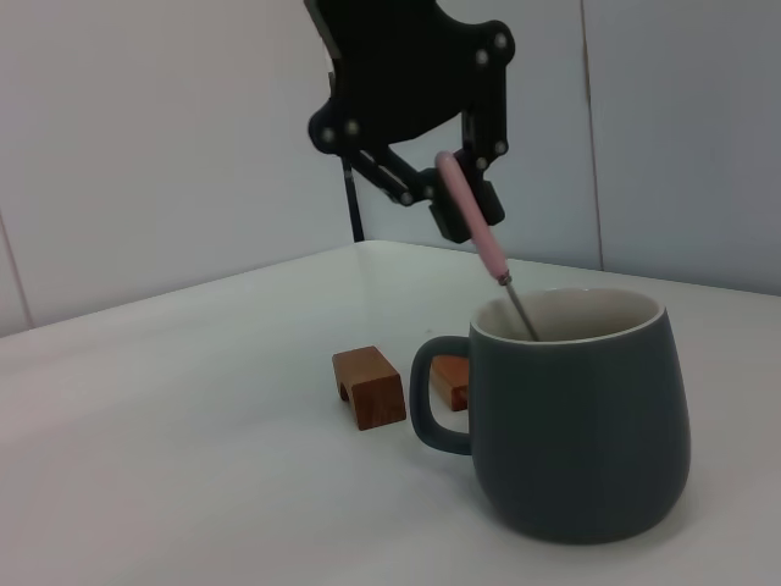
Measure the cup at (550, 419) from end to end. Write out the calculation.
True size ≈ 12.3 cm
Endpoints: (419, 436), (684, 402)
Apparent size = √((684 - 419)² + (436 - 402)²) = 267 px
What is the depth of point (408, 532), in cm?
32.8
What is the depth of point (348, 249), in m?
0.977
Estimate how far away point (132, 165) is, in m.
0.836
